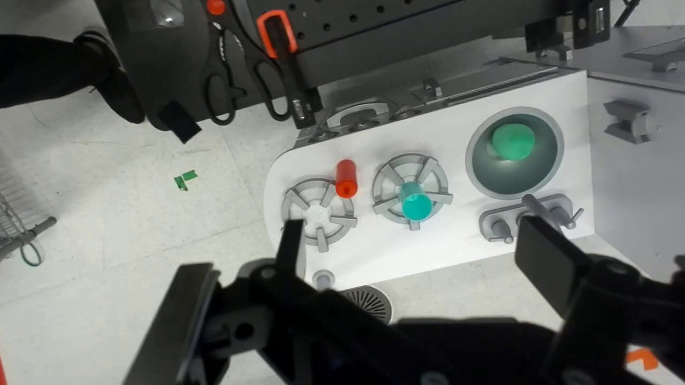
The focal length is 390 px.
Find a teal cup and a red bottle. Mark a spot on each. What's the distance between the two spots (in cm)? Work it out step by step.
Teal cup: at (417, 205), depth ≈ 64.7 cm
Red bottle: at (346, 176), depth ≈ 64.6 cm
Offset across the image ≈ 12.6 cm
Depth offset = 64.7 - 64.6 = 0.1 cm
Straight-line distance = √(offset across the image² + depth offset²) = √(12.6² + 0.1²) = 12.6 cm
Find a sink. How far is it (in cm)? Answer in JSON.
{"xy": [559, 154], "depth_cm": 69.6}
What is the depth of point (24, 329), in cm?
147.0
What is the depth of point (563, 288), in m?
0.13
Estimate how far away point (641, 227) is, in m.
0.62
